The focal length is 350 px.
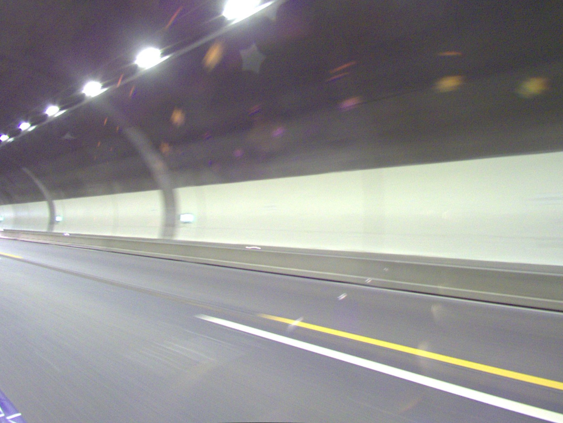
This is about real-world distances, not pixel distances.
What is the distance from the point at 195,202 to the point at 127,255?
21.8 ft

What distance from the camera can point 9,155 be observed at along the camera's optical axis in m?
29.2

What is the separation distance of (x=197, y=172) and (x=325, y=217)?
7.81m

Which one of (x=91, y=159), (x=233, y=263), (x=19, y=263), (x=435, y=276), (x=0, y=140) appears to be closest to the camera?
(x=435, y=276)

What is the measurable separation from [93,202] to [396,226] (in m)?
24.0

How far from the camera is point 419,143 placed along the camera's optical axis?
1143 centimetres

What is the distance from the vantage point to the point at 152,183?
21275mm

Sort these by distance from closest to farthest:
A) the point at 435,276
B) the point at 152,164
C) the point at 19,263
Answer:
1. the point at 435,276
2. the point at 19,263
3. the point at 152,164

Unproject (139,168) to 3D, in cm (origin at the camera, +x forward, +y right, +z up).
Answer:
(2120, -876, 255)

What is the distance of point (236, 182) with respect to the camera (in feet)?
55.8

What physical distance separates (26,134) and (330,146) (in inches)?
865

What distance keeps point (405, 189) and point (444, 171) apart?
4.49 ft

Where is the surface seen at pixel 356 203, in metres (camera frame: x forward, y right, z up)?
(13.43, 2.81, 0.30)

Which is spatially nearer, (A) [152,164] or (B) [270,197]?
(B) [270,197]

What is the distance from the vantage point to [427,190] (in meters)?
11.8

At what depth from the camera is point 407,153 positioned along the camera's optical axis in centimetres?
1183

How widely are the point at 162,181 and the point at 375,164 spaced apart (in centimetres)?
1316

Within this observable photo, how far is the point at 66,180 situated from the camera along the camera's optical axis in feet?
91.9

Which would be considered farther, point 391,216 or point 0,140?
point 0,140

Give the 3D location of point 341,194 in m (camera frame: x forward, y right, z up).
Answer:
(13.76, 2.31, 0.65)

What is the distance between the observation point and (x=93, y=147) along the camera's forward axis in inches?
871

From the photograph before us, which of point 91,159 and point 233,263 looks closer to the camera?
point 233,263

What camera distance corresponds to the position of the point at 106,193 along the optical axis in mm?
25400
